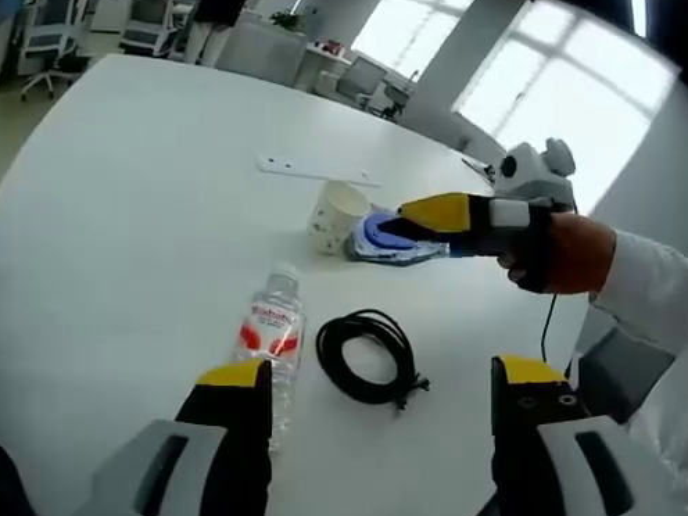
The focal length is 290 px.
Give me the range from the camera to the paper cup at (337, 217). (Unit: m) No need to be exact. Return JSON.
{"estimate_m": 0.34}
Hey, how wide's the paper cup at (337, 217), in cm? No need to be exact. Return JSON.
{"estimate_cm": 5}
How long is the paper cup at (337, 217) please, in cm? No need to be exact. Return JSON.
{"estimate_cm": 10}
